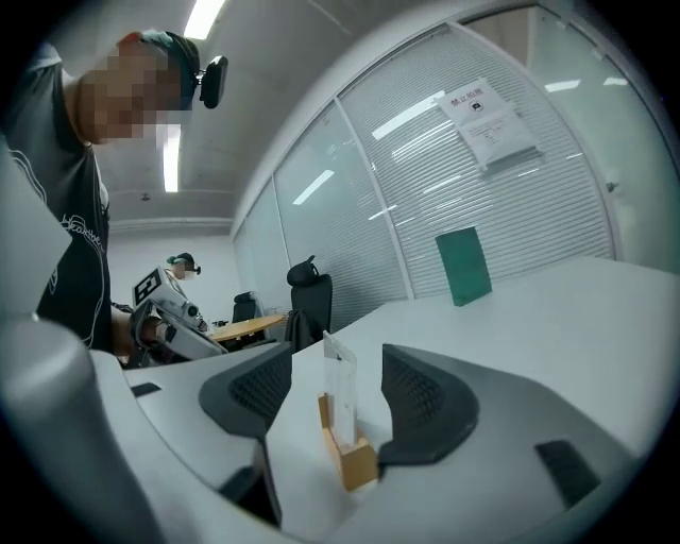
Prompt: In terms of depth, which comes first from the camera: point (363, 256) or point (462, 251)? Answer in JSON.
Response: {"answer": "point (462, 251)"}

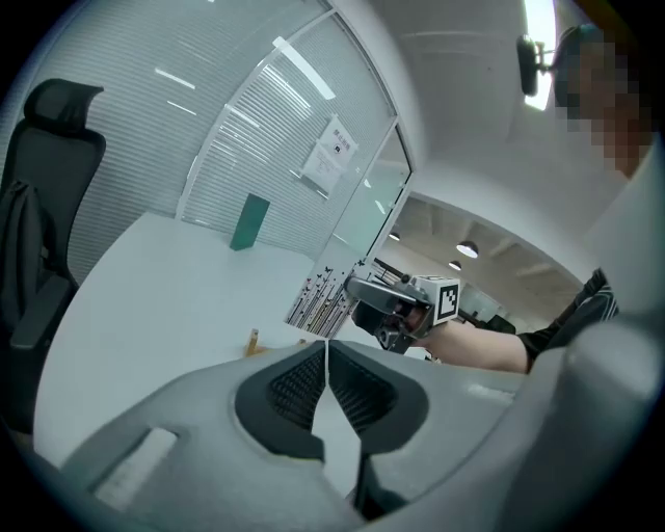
Prompt: In terms of depth, which comes first from the camera: point (219, 304) or point (239, 301)? Answer in JSON.
Response: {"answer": "point (219, 304)"}

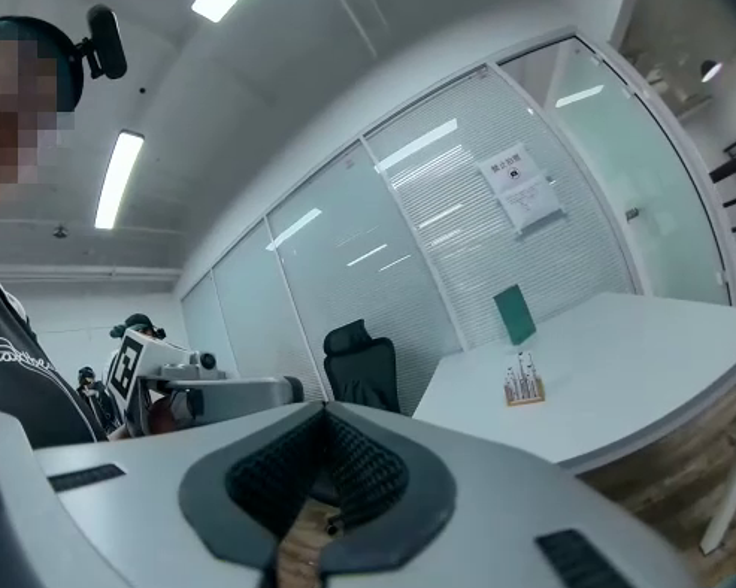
Prompt: In terms of depth, which comes first from the camera: point (199, 293) or point (499, 133)? Answer in JSON.
Response: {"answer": "point (499, 133)"}

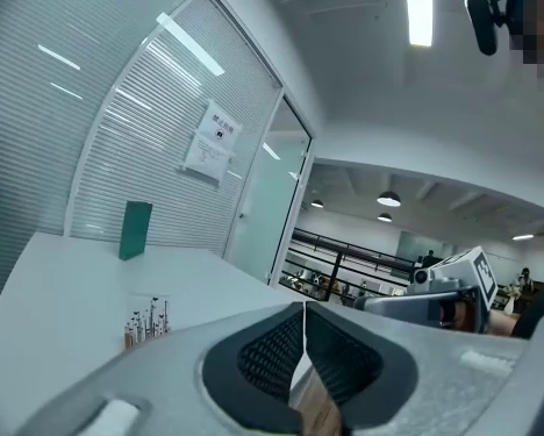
Prompt: In terms of depth, which comes first from the camera: point (423, 243) or point (231, 102)? Answer in JSON.
Response: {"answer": "point (231, 102)"}

